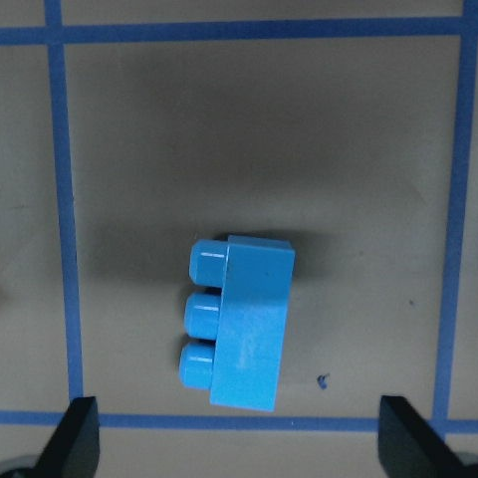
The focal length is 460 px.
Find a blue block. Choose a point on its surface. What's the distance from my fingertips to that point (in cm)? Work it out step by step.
Where the fingertips would meet: pixel (242, 406), depth ≈ 16.0 cm
Blue block: pixel (236, 365), depth ≈ 26.2 cm
Forward = object depth - fingertip depth = 26.2 - 16.0 = 10.2 cm
Right of the fingertips ≈ 0.4 cm
Down from the fingertips ≈ 1.4 cm
Distance = √(forward² + right² + down²) = √(10.2² + 0.4² + 1.4²) = 10.3 cm
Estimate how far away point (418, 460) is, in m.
0.119
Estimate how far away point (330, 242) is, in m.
0.276
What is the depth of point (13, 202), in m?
0.282
